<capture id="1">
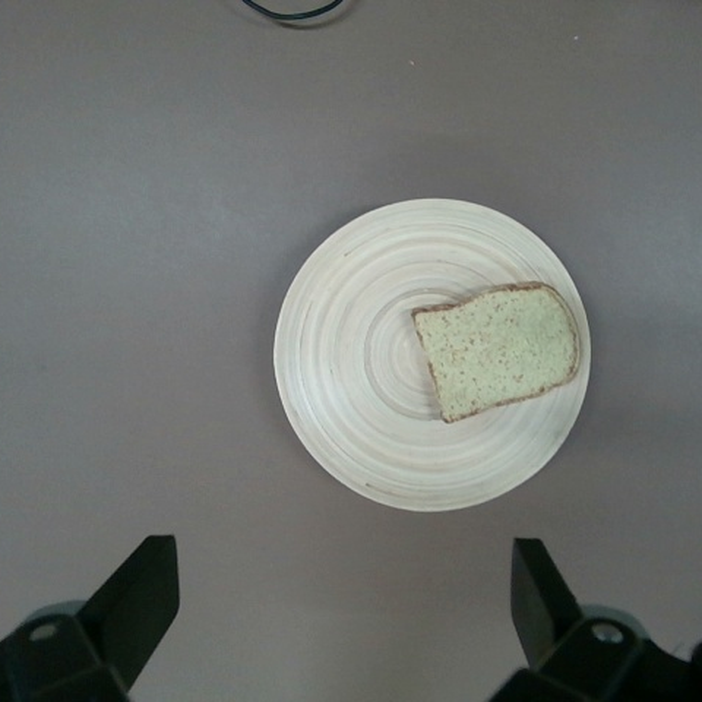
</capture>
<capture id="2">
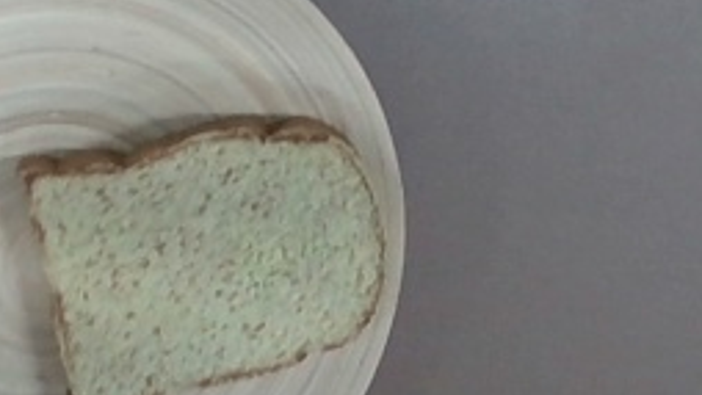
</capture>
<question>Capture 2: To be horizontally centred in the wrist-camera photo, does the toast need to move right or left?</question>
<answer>right</answer>
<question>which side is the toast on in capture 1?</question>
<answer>right</answer>
